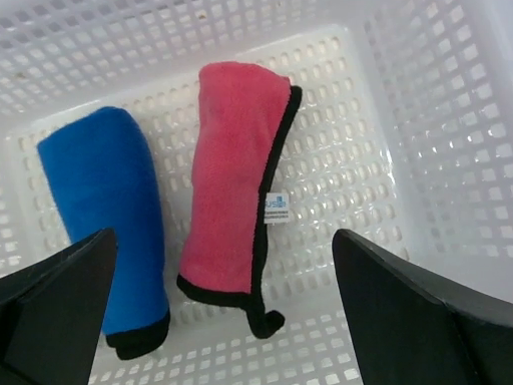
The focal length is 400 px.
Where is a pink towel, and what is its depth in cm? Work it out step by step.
Pixel: (249, 104)
Endpoints: (230, 305), (249, 65)
Size in the image = sqrt((249 - 230)**2 + (305 - 65)**2) = 241 px
Physical size ~ 14.5 cm
Distance = focal length * physical size / size in the image = 400 * 14.5 / 241 = 24.1 cm
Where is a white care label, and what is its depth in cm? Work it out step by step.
Pixel: (276, 210)
Endpoints: (277, 193), (277, 223)
Size in the image = 223 - 193 = 30 px
Physical size ~ 2.1 cm
Distance = focal length * physical size / size in the image = 400 * 2.1 / 30 = 28.0 cm
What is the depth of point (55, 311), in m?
0.097
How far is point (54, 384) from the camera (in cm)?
9.7
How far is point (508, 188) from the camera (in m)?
0.198
